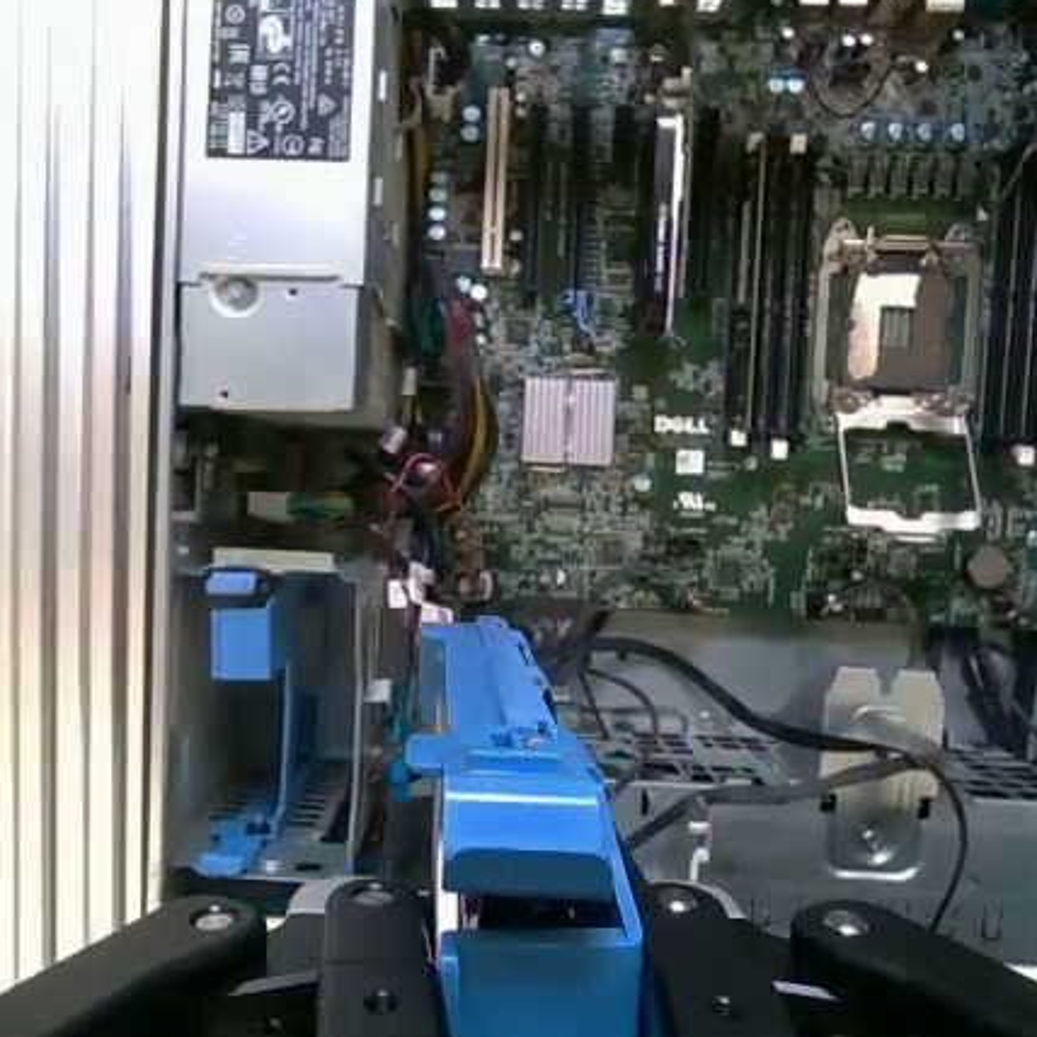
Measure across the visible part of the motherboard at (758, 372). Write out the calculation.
Physical span ≈ 29.9 cm
Opposite edges: (752, 614), (768, 3)
Apparent span = √((768 - 752)² + (614 - 3)²) = 611 px
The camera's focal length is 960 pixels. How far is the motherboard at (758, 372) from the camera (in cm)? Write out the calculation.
Depth = focal length · physical span / apparent span = 960 · 29.9 / 611 = 47.0 cm
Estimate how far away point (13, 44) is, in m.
0.514
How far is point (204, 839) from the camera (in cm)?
37.3
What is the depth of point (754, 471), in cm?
47.7
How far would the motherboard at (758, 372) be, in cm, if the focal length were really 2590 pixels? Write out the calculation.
Depth = focal length · physical span / apparent span = 2590 · 29.9 / 611 = 126.7 cm
